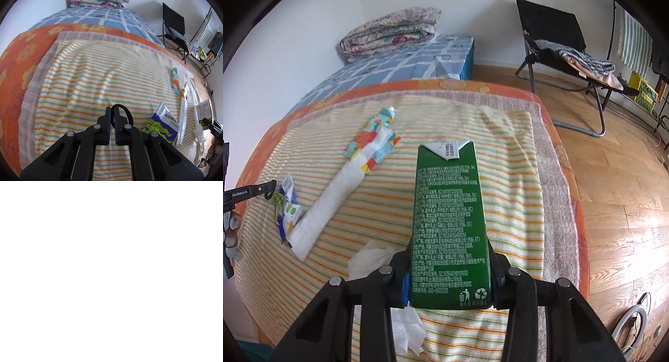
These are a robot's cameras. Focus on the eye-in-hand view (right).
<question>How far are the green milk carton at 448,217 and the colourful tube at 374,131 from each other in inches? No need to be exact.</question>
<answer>7 inches</answer>
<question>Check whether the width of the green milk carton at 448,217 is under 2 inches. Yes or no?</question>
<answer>yes</answer>
